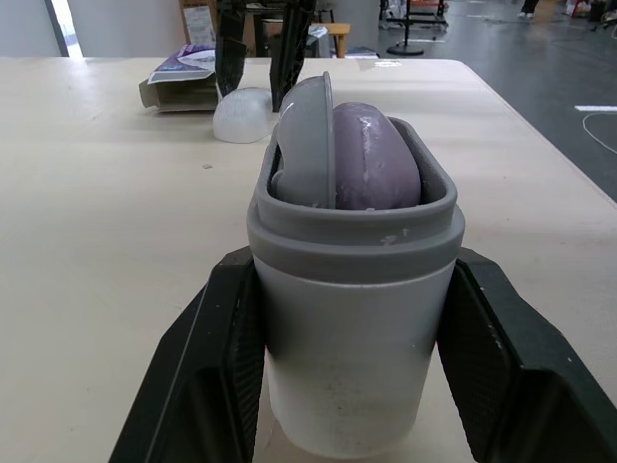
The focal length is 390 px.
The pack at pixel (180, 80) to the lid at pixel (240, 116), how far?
0.077 m
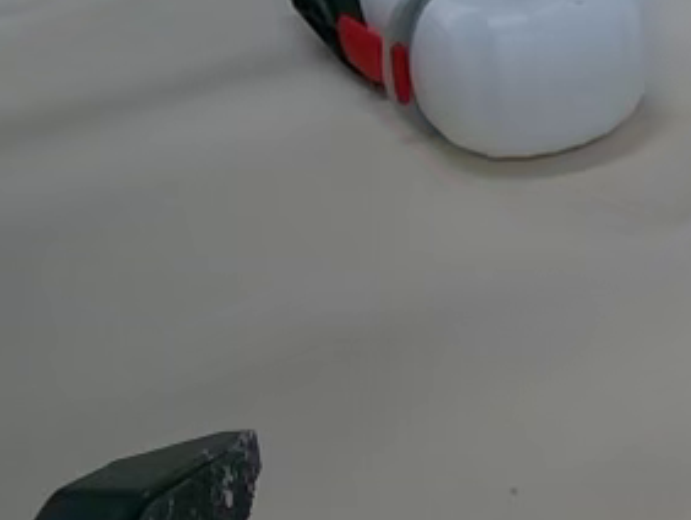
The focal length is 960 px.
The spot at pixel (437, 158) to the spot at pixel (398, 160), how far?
0.011 m
